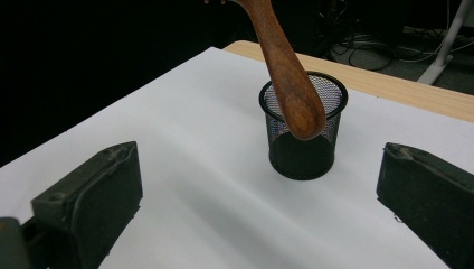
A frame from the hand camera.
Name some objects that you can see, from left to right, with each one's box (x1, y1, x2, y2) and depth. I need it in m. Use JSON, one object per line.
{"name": "brown wooden spoon", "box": [230, 0, 326, 140], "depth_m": 0.157}
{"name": "black mesh pen holder", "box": [259, 72, 348, 180], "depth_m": 0.271}

